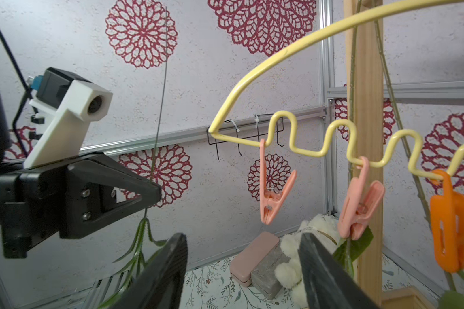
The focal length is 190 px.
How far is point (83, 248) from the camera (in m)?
0.550
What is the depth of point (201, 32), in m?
0.548
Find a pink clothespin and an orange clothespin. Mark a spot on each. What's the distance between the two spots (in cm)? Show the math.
Pink clothespin: pixel (357, 212), depth ≈ 17.3 cm
Orange clothespin: pixel (448, 206), depth ≈ 15.2 cm
Offset in the image plane ≈ 6.0 cm
Depth offset = 17.3 - 15.2 = 2.1 cm
Straight-line distance = sqrt(offset in the image plane^2 + depth offset^2) = sqrt(6.0^2 + 2.1^2) = 6.4 cm
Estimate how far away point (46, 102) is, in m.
0.161
